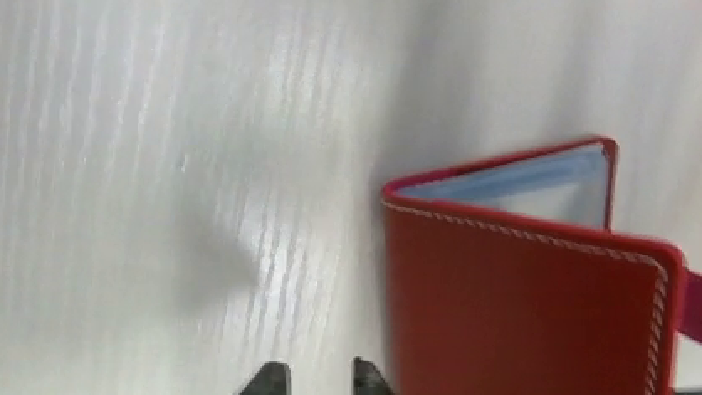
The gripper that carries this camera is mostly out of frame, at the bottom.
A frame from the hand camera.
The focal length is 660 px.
Q1. Camera view: the card holder at 538,321 left or right of the gripper?
A1. right

